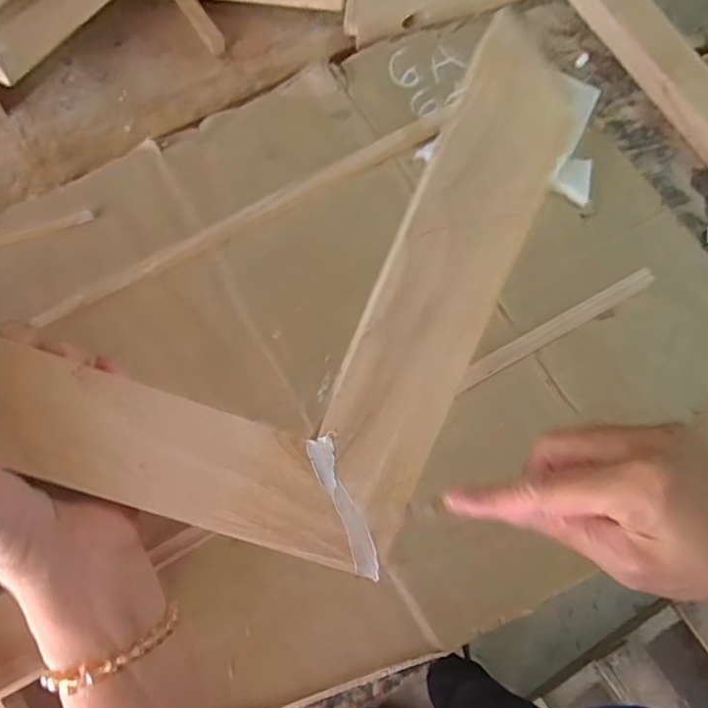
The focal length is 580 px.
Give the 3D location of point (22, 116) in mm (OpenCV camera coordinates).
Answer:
(-355, -243, 698)

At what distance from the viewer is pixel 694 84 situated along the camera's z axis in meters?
0.648

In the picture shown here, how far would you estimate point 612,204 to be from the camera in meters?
0.619

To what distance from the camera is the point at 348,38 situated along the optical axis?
2.392 ft

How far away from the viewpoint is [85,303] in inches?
22.76

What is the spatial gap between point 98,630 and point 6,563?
46 millimetres

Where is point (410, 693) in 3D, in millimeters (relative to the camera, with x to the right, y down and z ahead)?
(115, 686, 1054)

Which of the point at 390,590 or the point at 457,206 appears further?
the point at 390,590

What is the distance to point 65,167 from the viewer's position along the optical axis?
2.204 feet

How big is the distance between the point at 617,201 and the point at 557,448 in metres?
0.439

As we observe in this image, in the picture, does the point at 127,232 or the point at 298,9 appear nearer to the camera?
the point at 127,232

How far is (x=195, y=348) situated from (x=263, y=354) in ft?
0.223

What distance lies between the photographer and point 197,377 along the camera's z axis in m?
0.563

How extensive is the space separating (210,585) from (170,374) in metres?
0.207

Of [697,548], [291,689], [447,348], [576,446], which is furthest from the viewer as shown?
[291,689]

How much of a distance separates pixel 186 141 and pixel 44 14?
0.179m

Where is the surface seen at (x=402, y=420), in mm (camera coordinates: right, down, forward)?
(25, 35, 286)

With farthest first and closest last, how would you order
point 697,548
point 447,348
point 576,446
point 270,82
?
point 270,82
point 447,348
point 576,446
point 697,548

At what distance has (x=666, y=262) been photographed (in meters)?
0.581

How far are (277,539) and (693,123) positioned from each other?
2.098 ft

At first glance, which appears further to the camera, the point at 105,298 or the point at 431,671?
the point at 431,671

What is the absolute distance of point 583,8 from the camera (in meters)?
0.738

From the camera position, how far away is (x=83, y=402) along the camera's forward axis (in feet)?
0.842
